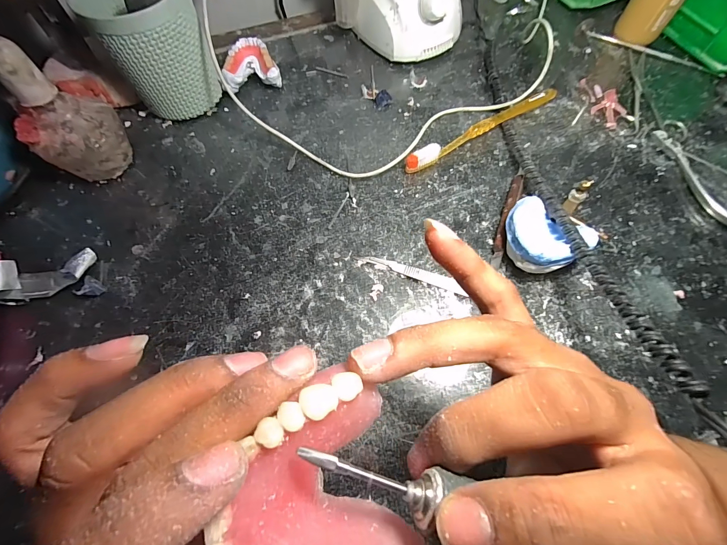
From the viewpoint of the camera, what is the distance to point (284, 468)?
0.300ft

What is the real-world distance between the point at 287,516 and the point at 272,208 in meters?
0.272

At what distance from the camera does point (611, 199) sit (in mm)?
319

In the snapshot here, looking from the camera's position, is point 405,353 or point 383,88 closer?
point 405,353

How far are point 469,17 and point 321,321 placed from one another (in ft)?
1.480

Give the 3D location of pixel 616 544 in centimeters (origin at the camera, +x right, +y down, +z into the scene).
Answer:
(5.1, 5.4, 6.6)

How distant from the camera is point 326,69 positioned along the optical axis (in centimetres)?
40.2

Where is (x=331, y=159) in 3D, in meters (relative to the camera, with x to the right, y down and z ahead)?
(-0.034, -0.117, 0.344)

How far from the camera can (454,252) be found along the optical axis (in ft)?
0.409

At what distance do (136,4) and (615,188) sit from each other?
1.519ft

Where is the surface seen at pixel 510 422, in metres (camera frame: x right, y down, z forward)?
(0.039, 0.039, 0.087)

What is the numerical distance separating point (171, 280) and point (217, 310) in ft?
0.173

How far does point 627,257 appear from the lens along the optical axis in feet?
0.966

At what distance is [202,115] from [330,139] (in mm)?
148

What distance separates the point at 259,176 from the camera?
1.101 feet

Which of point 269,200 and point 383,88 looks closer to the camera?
point 269,200

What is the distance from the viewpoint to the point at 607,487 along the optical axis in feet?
0.235

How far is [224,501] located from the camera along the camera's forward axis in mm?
71

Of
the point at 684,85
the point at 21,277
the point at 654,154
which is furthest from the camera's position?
the point at 684,85

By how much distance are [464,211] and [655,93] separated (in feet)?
0.918

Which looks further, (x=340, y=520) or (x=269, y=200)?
(x=269, y=200)

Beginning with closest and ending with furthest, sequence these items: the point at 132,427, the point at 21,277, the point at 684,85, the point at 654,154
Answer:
the point at 132,427 → the point at 21,277 → the point at 654,154 → the point at 684,85

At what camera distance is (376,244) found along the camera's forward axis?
0.993ft
